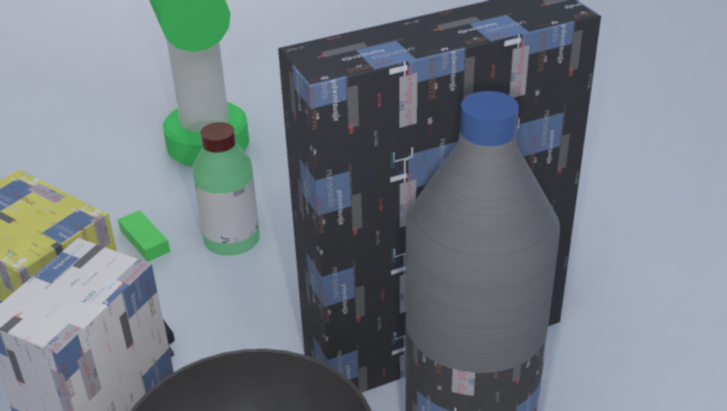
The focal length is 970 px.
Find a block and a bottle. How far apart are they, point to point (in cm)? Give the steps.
Block: at (144, 235), depth: about 90.6 cm
Bottle: at (225, 193), depth: about 85.9 cm
Offset in the image plane: about 9.2 cm
Depth offset = 90.6 - 85.9 = 4.7 cm
Straight-line distance = sqrt(offset in the image plane^2 + depth offset^2) = sqrt(9.2^2 + 4.7^2) = 10.3 cm
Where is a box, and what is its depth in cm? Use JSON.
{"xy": [396, 138], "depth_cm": 63.4}
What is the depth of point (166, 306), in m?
0.849
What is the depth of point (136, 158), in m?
1.036
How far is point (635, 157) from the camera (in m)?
1.016
